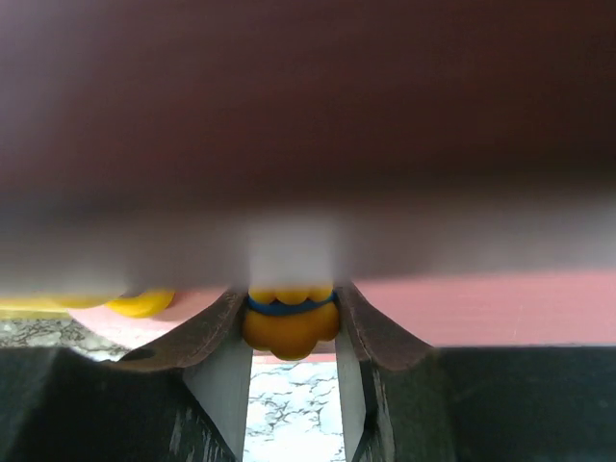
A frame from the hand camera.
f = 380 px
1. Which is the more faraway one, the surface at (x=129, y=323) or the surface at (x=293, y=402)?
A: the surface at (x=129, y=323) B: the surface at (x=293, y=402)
B
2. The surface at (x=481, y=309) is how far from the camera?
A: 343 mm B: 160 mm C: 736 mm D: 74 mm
B
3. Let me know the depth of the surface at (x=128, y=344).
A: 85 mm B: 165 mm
B
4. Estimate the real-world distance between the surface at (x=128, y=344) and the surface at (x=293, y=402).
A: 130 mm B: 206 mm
B
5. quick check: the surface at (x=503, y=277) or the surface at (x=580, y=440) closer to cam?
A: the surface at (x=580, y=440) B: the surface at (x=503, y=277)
A
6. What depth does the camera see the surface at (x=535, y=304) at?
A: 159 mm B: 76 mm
A
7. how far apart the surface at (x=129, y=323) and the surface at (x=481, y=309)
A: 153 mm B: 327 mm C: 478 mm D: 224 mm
A
